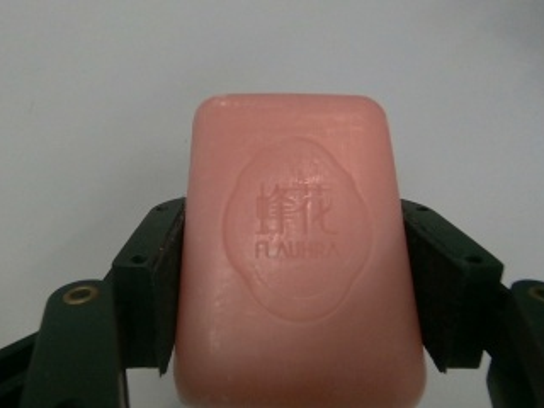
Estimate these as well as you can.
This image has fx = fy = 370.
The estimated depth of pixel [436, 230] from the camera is 0.083 m.
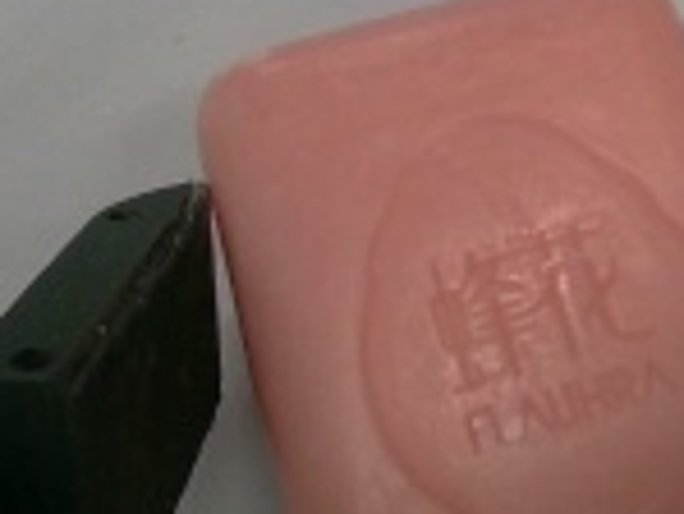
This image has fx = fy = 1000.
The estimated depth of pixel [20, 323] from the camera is 0.074 m.
